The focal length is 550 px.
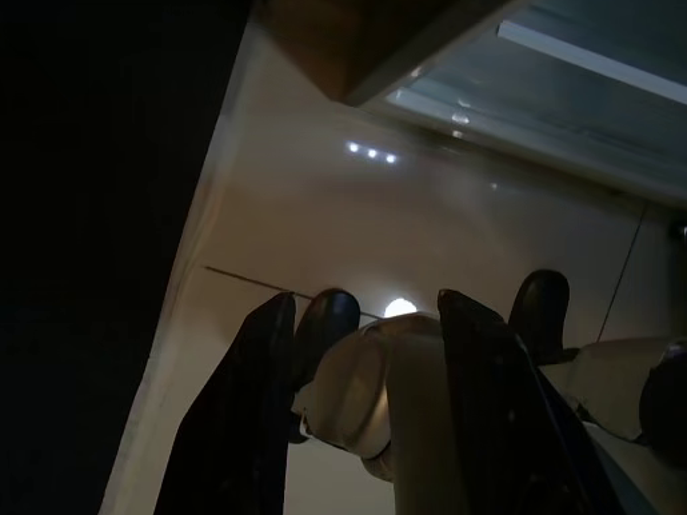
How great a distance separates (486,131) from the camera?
60.5 centimetres

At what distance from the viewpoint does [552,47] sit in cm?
40.1

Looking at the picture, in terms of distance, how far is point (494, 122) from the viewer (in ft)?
1.963

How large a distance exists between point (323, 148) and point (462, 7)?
34.0 cm

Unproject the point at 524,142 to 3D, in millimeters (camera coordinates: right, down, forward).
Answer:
(205, -130, 615)

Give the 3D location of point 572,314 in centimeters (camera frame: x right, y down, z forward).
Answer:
(31.2, 7.7, 74.1)

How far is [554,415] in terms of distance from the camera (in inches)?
2.96

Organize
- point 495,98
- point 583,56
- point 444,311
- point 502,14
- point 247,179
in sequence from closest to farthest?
point 444,311
point 502,14
point 583,56
point 495,98
point 247,179

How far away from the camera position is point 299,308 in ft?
2.209

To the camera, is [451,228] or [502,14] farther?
[451,228]

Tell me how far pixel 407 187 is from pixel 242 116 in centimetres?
21.6

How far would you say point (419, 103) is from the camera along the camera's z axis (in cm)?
58.2

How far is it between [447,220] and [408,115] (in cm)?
15.1

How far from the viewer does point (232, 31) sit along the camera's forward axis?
0.616 m

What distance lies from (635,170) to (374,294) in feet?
1.139

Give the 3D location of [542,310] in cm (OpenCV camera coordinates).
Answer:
(26.0, 6.9, 71.5)

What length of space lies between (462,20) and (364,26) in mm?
332

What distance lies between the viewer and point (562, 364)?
45.5cm

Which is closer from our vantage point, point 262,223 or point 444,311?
point 444,311

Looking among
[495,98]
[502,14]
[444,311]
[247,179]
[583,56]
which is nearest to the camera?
[444,311]

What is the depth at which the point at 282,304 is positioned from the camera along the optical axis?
0.103 m

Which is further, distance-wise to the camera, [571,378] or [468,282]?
[468,282]

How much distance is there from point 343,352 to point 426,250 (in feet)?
1.249
